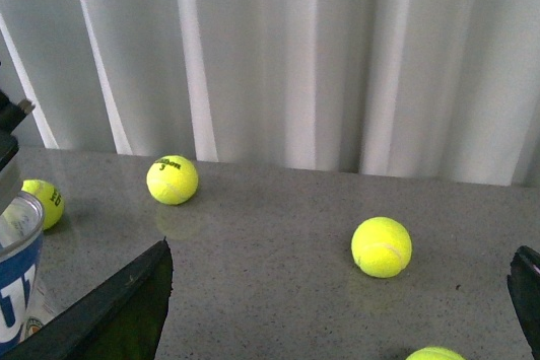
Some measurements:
- right shift needed to reach the tennis ball at (x=383, y=249)?
- yes
- In the approach direction, what's the distance between the fingertips and the can at (x=8, y=253) in centimeters? A rough figure will do.
- 8 centimetres
- Before grasping the can at (x=8, y=253), should you move the gripper right?
- no
